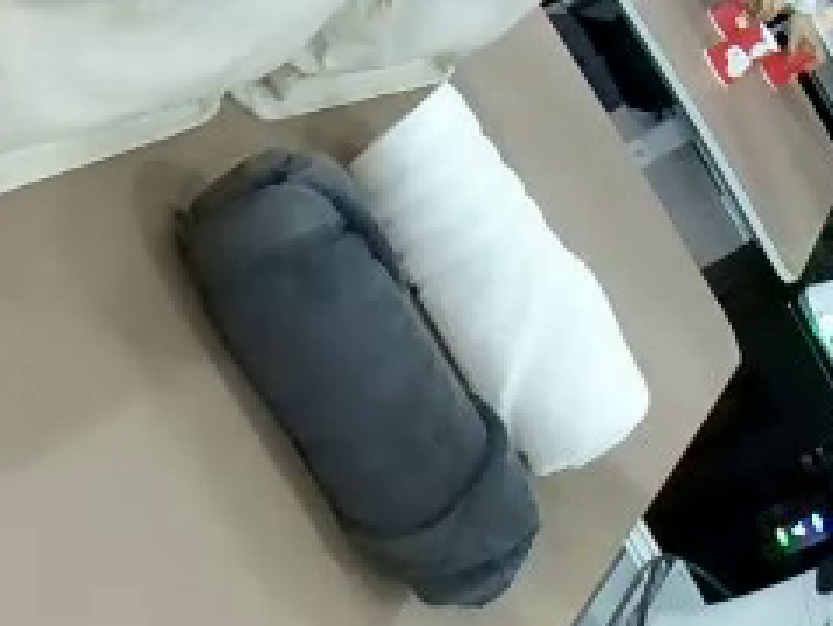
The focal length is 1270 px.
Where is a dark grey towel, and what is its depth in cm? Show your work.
Pixel: (295, 267)
Endpoints: (235, 173), (493, 597)
Size in the image = √((493 - 235)² + (597 - 173)²) = 496 px
True size ≈ 20.9 cm
Depth = focal length · true size / size in the image = 1270 · 20.9 / 496 = 53.5 cm
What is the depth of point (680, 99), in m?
1.863
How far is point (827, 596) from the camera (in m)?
0.938
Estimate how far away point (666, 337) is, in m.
0.967
